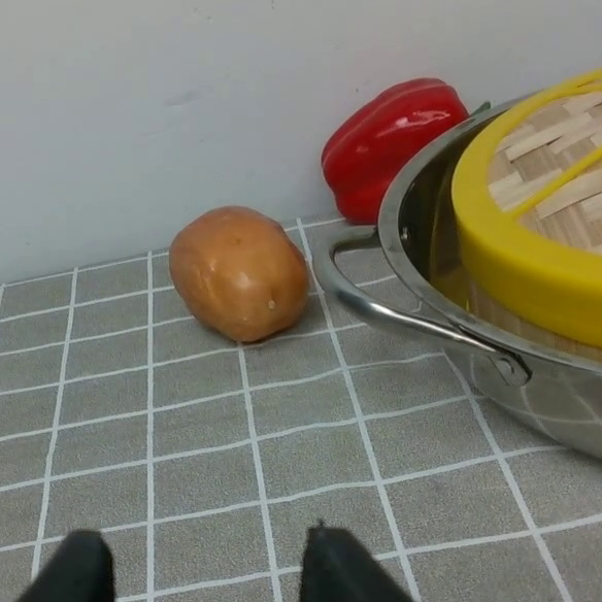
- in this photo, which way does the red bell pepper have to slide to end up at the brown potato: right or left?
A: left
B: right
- A: left
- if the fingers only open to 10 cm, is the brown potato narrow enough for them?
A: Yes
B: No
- A: Yes
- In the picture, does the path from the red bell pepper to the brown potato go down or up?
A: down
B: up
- A: down
